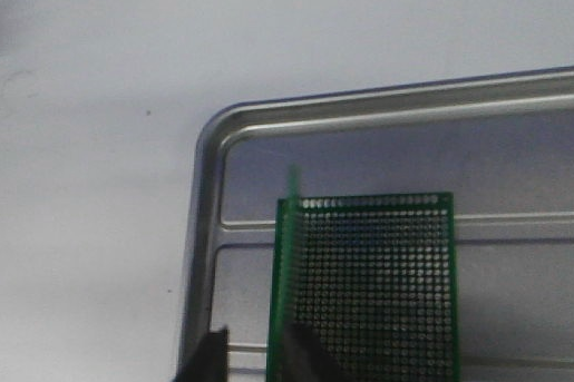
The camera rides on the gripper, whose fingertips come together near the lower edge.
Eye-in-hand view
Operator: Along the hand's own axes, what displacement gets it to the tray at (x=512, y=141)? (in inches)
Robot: right by 3.3 inches, up by 1.3 inches and forward by 2.9 inches
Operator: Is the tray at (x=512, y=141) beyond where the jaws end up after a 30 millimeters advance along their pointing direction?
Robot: yes
